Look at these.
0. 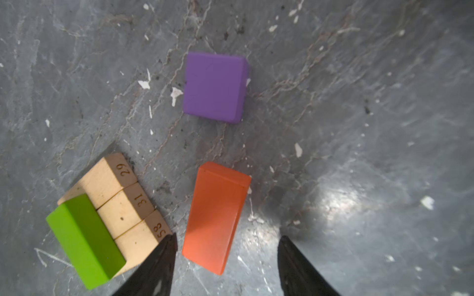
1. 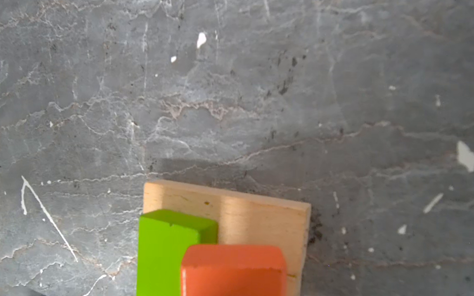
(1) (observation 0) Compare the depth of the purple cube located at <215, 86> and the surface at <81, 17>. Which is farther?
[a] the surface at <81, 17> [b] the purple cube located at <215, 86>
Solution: [a] the surface at <81, 17>
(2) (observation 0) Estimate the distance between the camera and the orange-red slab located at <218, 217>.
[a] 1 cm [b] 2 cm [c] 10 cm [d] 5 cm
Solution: [c] 10 cm
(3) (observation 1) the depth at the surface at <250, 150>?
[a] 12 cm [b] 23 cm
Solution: [a] 12 cm
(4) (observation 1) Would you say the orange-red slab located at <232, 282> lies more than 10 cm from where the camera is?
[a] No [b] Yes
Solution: [a] No
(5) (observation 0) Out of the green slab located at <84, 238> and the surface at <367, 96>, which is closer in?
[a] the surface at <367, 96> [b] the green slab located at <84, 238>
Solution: [a] the surface at <367, 96>
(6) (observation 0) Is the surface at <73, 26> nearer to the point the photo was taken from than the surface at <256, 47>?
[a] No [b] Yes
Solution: [a] No
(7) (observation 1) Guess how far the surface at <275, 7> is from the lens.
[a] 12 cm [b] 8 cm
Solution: [a] 12 cm
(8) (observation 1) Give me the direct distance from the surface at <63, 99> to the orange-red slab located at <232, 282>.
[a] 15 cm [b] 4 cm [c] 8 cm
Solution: [a] 15 cm
